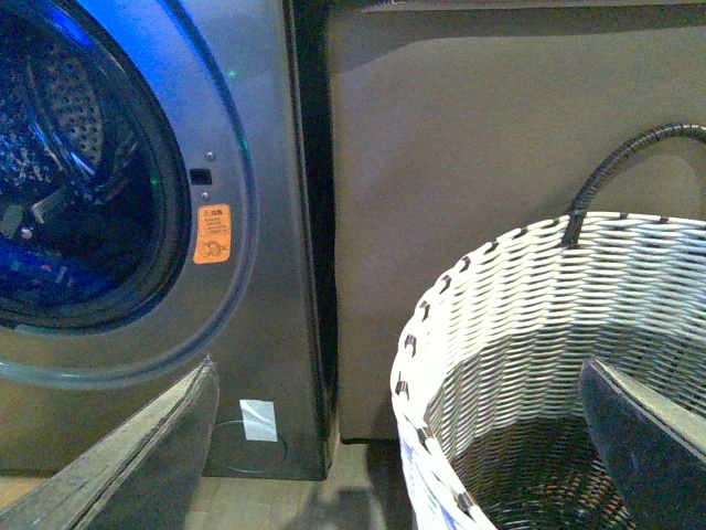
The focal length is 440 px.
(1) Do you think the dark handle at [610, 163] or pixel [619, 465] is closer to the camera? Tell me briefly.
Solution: Pixel [619, 465] is closer to the camera.
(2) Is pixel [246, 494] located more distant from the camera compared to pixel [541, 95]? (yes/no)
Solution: Yes
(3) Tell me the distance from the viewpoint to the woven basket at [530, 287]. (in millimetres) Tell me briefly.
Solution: Around 387mm.
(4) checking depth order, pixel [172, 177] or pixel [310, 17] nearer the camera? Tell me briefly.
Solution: Should be pixel [310, 17].
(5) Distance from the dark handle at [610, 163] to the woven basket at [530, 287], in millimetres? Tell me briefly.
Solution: My estimate is 119mm.
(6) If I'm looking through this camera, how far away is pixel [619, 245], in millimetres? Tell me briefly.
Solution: It's about 385mm away.
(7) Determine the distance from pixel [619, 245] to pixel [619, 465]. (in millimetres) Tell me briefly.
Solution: Straight line: 358mm.
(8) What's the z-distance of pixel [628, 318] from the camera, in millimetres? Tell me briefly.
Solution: 425mm or so.
